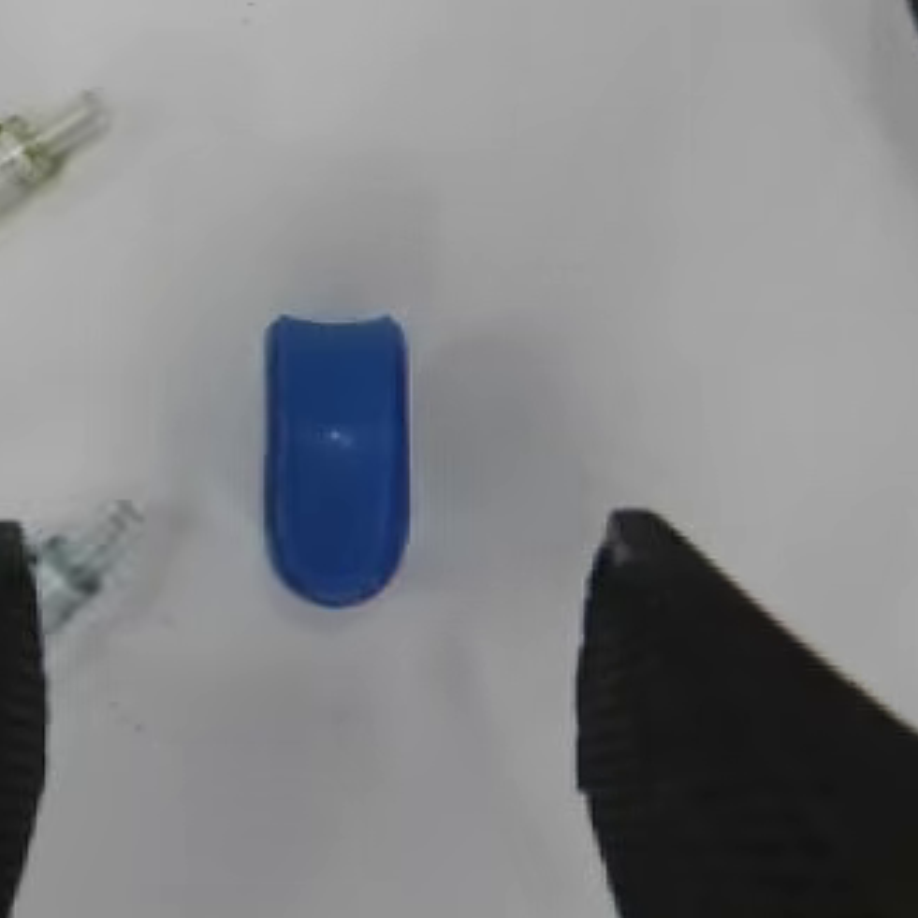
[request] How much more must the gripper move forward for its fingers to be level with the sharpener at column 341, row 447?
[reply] 5.6cm
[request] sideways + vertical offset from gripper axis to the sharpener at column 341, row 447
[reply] right: 0.6cm, down: 2.4cm
